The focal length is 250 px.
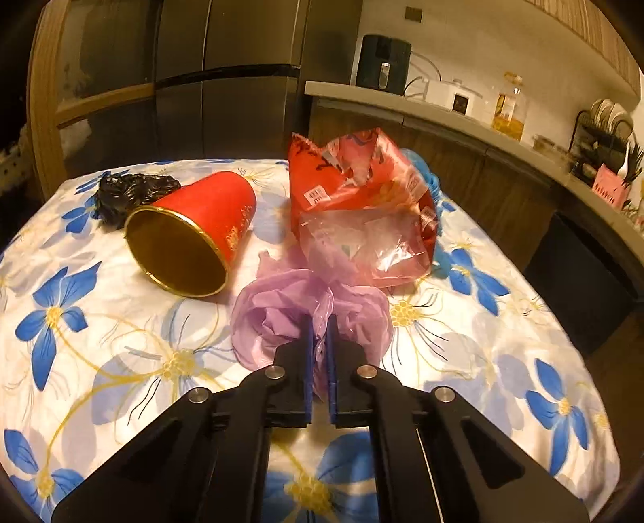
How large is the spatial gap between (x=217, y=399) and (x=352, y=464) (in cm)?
7.0

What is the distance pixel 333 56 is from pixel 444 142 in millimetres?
582

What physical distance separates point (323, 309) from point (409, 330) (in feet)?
0.214

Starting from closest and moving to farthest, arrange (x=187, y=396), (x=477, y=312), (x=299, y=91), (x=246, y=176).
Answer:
(x=187, y=396) → (x=477, y=312) → (x=246, y=176) → (x=299, y=91)

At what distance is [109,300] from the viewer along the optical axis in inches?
4.83

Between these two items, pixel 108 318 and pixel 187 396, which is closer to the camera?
pixel 187 396

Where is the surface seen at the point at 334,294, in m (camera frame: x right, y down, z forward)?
(0.007, 0.017, 0.128)

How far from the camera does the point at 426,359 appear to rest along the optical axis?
5.21 inches

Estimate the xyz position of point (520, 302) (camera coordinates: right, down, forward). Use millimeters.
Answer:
(204, 42, 196)

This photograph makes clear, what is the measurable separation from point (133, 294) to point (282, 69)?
2.440ft

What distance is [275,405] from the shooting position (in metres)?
0.067

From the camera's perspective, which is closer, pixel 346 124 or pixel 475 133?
pixel 475 133

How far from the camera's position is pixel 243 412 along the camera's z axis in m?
0.059

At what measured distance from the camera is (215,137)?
0.779 m

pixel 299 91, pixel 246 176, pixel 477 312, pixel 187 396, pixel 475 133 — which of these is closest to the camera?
pixel 187 396

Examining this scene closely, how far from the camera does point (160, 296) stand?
137 mm

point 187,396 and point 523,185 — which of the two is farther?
point 523,185

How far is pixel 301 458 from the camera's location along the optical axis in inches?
3.37

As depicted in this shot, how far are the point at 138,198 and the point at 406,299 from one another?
24.2 cm

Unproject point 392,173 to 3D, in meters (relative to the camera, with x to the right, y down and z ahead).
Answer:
(0.044, -0.055, 0.146)

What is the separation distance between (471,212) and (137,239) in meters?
0.908

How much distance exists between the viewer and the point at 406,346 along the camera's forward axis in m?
0.138

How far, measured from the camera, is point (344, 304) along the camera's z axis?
4.84 inches
